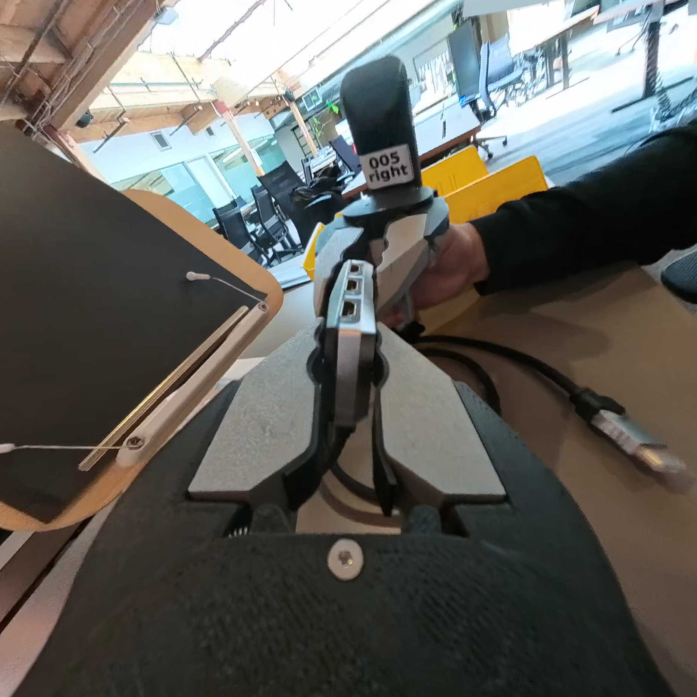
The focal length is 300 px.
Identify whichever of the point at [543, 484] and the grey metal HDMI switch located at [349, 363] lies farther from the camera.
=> the grey metal HDMI switch located at [349, 363]
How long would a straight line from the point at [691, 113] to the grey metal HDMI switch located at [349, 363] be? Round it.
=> about 311 cm
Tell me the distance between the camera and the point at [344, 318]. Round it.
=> about 12 cm
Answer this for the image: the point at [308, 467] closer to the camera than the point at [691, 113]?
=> yes
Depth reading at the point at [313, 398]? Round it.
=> about 9 cm
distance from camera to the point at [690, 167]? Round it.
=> about 24 cm
